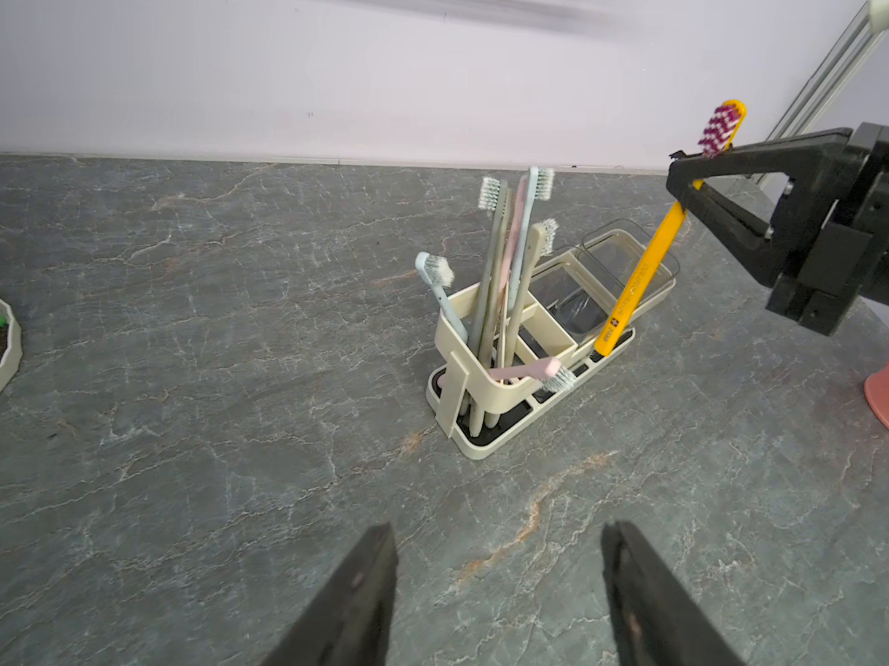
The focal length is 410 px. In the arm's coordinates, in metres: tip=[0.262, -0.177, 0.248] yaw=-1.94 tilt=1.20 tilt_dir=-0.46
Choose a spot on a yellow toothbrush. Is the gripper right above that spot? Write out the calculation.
Yellow toothbrush: pixel (723, 126)
Going straight down, the gripper lands at: (408, 646)
Gap right in the image ≈ 0.108 m
Gap up in the image ≈ 0.175 m
Image right, in the arm's axes = (cos(yaw), sin(yaw)) = (cos(-1.94), sin(-1.94)) = (-0.361, -0.933)
Image up, in the arm's axes = (-sin(yaw), cos(yaw)) = (0.933, -0.361)
Move = gap right × image right + gap up × image up = 0.108 × (-0.361, -0.933) + 0.175 × (0.933, -0.361) = (0.124, -0.164) m
New position = tip + move = (0.262, -0.177) + (0.124, -0.164) = (0.386, -0.341) m
Length of the move = √(0.124² + (-0.164)²) = 0.206 m
Lined up (within 0.02 m)? 0.206 ≥ 0.02, so no
